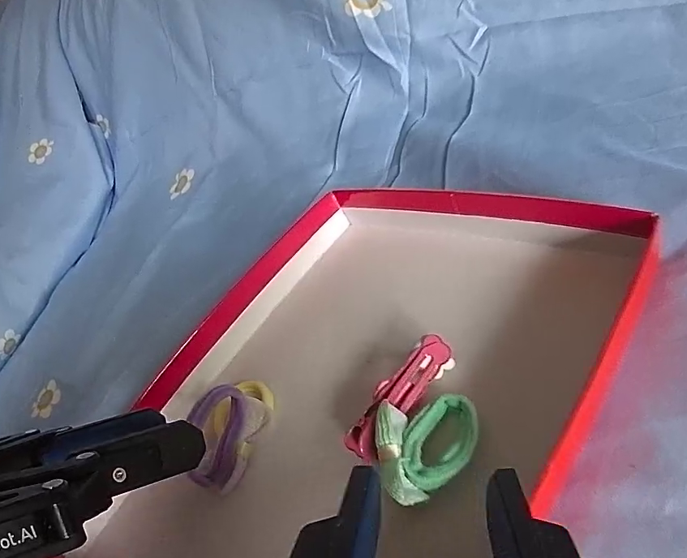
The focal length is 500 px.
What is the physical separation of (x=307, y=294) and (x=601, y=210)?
0.174 m

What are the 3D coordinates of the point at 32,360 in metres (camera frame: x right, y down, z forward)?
(-0.402, 0.085, 0.543)

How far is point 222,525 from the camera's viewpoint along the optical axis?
0.661 ft

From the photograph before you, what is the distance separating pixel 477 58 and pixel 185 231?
0.333 meters

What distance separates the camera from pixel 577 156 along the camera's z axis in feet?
0.851

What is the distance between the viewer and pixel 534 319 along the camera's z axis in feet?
0.669

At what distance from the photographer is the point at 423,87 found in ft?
1.395

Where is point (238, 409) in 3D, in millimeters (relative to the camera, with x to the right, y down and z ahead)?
(-49, 58, 220)

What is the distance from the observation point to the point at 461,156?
0.321 meters

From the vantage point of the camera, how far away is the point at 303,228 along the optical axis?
320 millimetres

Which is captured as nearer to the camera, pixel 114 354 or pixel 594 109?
pixel 594 109

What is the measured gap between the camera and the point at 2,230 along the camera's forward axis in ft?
2.189

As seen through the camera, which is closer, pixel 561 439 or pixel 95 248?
pixel 561 439

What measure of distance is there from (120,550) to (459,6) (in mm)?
475

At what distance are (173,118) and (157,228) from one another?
0.177 meters

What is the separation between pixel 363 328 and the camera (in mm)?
255

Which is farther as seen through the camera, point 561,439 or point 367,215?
point 367,215
